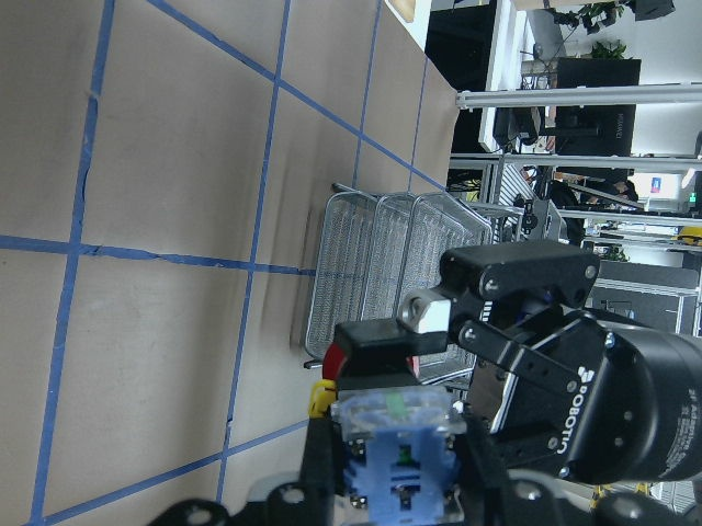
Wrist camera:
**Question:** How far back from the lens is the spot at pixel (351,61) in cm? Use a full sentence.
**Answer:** By my estimate, the spot at pixel (351,61) is 79.5 centimeters from the camera.

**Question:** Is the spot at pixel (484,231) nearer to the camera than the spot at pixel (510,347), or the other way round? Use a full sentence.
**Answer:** Of the spot at pixel (510,347) and the spot at pixel (484,231), the camera is closer to the spot at pixel (510,347).

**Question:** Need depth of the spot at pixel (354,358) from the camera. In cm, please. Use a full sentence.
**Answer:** Relative to the camera, the spot at pixel (354,358) sits at a depth of 17.1 centimeters.

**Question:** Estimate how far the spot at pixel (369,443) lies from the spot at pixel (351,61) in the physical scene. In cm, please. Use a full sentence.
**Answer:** The actual distance between the spot at pixel (351,61) and the spot at pixel (369,443) is close to 75.9 centimeters.

